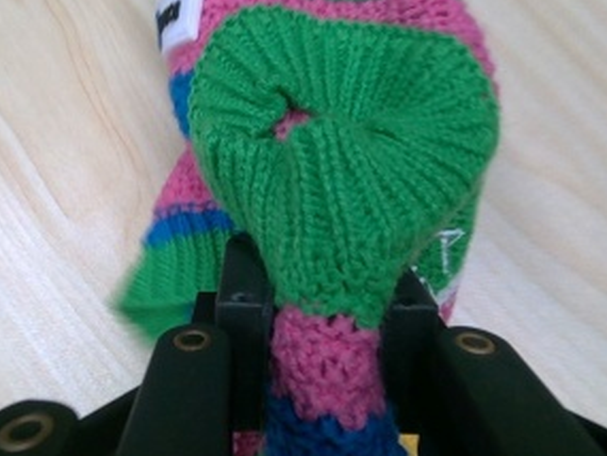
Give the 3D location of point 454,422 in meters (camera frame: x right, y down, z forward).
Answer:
(0.020, 0.025, 0.062)

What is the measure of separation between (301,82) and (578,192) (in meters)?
0.114

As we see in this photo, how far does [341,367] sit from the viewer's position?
2.87 inches

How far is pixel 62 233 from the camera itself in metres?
0.145

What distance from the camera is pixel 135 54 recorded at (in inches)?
6.30

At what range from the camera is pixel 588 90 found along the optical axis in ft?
0.556

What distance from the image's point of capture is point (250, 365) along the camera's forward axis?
2.92 inches

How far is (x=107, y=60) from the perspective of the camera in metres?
0.159

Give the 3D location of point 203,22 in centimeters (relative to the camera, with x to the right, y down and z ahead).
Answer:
(-2.5, -5.2, 11.5)

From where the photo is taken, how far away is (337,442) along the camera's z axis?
2.77 inches

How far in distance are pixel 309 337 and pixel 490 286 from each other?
9.7 cm

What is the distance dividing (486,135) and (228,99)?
0.162ft

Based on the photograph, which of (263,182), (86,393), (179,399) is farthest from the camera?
(86,393)

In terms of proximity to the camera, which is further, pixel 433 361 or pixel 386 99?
pixel 386 99

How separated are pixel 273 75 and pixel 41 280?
0.103m

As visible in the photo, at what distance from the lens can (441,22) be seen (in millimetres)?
102

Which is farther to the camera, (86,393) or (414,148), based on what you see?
(86,393)

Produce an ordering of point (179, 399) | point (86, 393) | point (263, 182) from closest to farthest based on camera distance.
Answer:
point (179, 399), point (263, 182), point (86, 393)

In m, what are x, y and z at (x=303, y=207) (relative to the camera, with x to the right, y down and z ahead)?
(0.000, -0.003, 0.080)

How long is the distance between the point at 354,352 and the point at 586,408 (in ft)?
0.363

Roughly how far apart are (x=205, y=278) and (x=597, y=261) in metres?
0.125

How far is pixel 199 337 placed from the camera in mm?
72

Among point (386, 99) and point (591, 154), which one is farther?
point (591, 154)
